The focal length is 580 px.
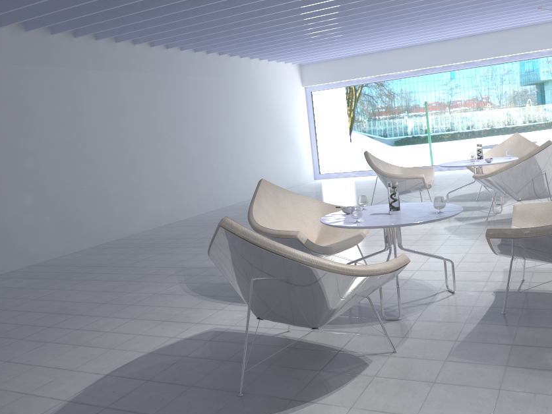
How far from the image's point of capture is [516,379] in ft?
7.76

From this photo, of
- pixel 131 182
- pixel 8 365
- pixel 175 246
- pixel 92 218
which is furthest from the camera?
pixel 131 182

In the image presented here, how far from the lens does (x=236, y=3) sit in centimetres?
611

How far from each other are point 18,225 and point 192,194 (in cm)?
310

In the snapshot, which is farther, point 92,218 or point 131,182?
point 131,182

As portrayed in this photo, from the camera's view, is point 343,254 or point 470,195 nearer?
point 343,254

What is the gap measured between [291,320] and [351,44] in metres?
8.47

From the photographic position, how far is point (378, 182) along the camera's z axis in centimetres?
1058

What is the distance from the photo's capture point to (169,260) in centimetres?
556

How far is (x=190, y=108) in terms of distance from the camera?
874 cm

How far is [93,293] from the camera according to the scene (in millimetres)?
4549

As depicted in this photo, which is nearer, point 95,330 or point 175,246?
point 95,330

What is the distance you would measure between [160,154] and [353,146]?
6.82 meters

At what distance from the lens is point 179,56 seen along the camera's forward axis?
8.56 meters

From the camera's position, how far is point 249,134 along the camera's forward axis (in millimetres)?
10294

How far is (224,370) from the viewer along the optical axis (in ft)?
9.06

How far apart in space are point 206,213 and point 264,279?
6437 mm

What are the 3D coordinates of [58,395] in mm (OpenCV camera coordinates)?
(-995, 864, 2665)

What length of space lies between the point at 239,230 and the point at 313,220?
6.62ft

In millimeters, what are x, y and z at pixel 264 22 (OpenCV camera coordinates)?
(-146, -2275, 7149)

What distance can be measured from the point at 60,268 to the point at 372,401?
13.9 feet

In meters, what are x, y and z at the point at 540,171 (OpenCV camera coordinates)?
(2.34, -0.32, 5.25)

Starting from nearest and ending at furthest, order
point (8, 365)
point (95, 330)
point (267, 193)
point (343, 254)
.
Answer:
point (8, 365) → point (95, 330) → point (267, 193) → point (343, 254)
